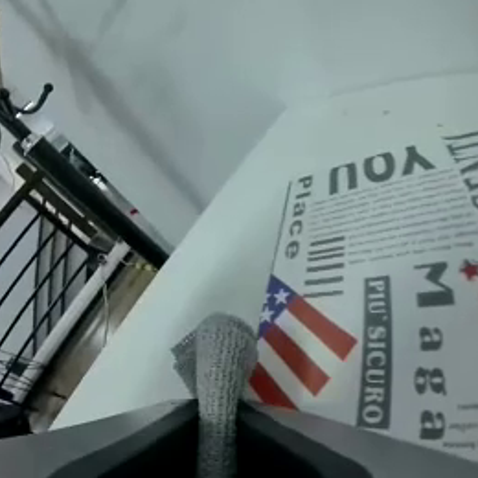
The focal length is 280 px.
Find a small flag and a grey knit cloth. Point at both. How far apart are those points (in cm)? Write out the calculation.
Small flag: at (302, 344), depth ≈ 10.9 cm
Grey knit cloth: at (212, 357), depth ≈ 10.4 cm
Difference in the image plane ≈ 3.7 cm
Depth difference = 10.9 - 10.4 = 0.5 cm
Total distance = √(difference in the image plane² + depth difference²) = √(3.7² + 0.5²) = 3.7 cm
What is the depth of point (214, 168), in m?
0.590
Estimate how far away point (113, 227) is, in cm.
59.2
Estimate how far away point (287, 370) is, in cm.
10.6
